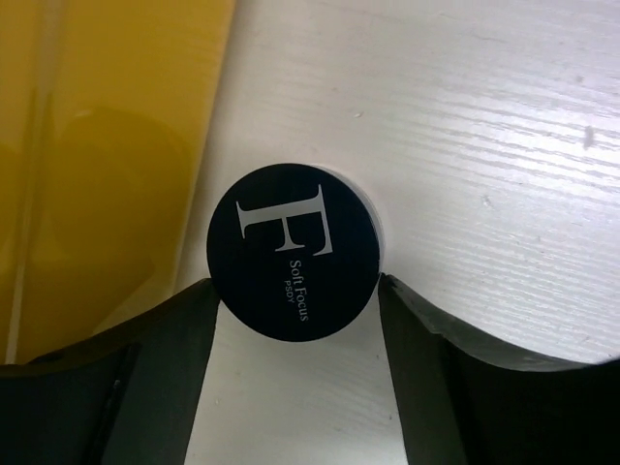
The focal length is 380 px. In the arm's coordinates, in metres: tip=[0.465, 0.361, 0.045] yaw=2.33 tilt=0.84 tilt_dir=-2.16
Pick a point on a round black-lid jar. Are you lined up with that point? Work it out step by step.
Round black-lid jar: at (296, 255)
Spot straight below the gripper: (298, 284)
Gap right in the image ≈ 0.003 m
Gap up in the image ≈ 0.014 m
Image right, in the arm's axes = (cos(yaw), sin(yaw)) = (cos(2.33), sin(2.33)) = (-0.688, 0.725)
Image up, in the arm's axes = (-sin(yaw), cos(yaw)) = (-0.725, -0.688)
Move = gap right · image right + gap up · image up = 0.003 · (-0.688, 0.725) + 0.014 · (-0.725, -0.688) = (-0.012, -0.007) m
Target = tip + move = (0.465, 0.361) + (-0.012, -0.007) = (0.453, 0.354) m
Length of the move = √((-0.012)² + (-0.007)²) = 0.014 m
Lined up (within 0.02 m)? 0.014 < 0.02, so yes
